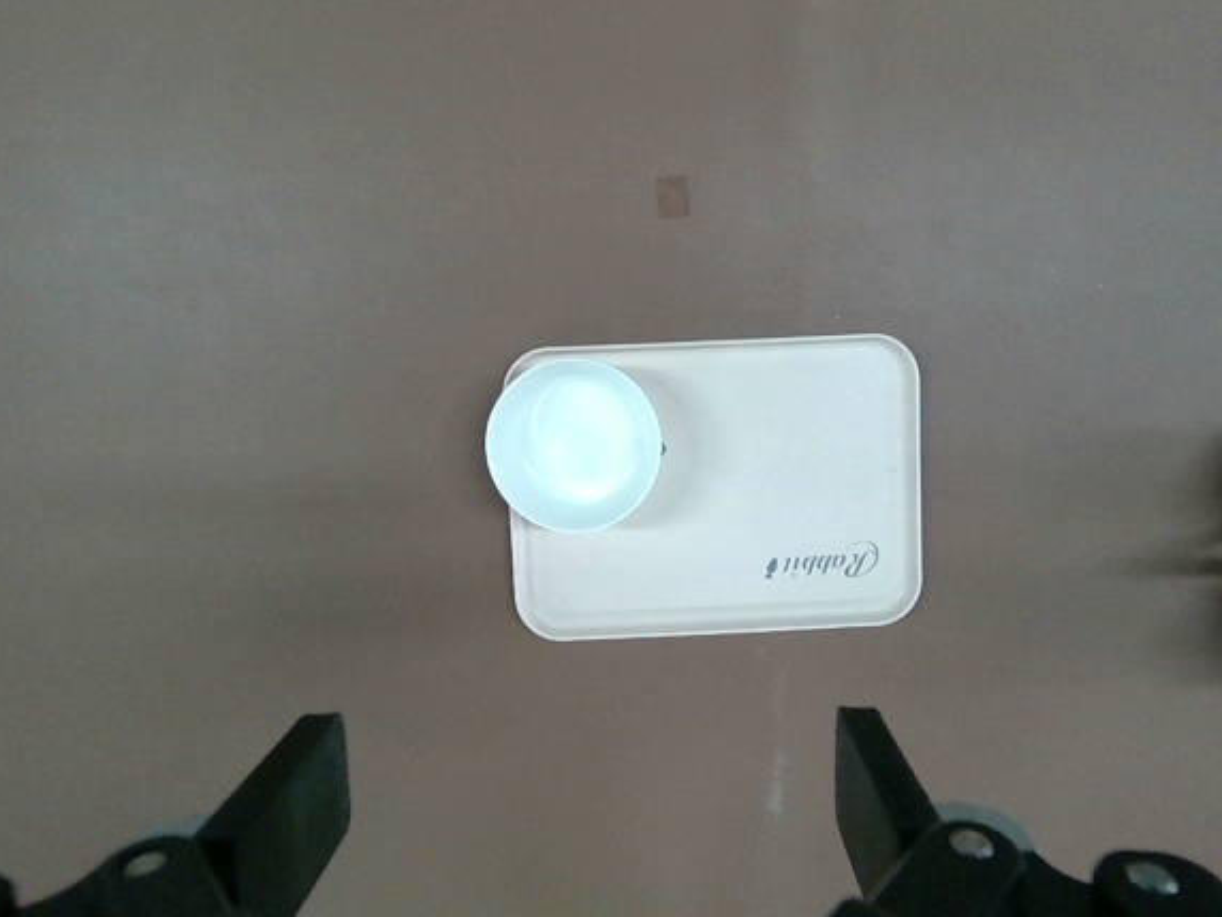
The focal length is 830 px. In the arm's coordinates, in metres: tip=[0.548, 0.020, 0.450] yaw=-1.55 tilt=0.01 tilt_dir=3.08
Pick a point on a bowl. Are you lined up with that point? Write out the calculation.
Bowl: at (571, 437)
Spot straight below the gripper: (634, 440)
Offset right in the image ≈ -0.046 m
Offset up in the image ≈ 0.002 m
Image right, in the arm's axes = (cos(yaw), sin(yaw)) = (cos(-1.55), sin(-1.55)) = (0.021, -1.000)
Image up, in the arm's axes = (-sin(yaw), cos(yaw)) = (1.000, 0.021)
Move = offset right · image right + offset up · image up = -0.046 · (0.021, -1.000) + 0.002 · (1.000, 0.021) = (0.001, 0.046) m
Goal = tip + move = (0.548, 0.020) + (0.001, 0.046) = (0.549, 0.066) m
Distance to move = √(0.001² + 0.046²) = 0.046 m
Lined up (within 0.02 m)? 0.046 ≥ 0.02, so no
